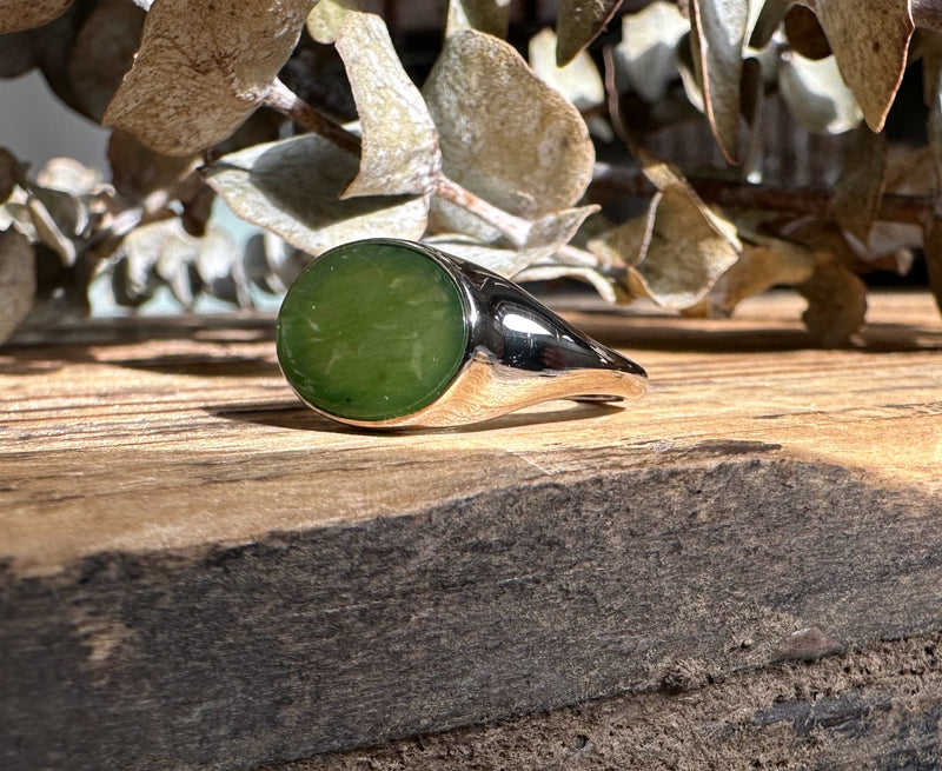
the ring at 432,341 max extent:
0.022 m
object width the green jade stone at 372,331:
0.011 m
depth to the dried eucalyptus leaf at 310,195:
0.121 m
depth at the ring at 432,341:
0.098 m
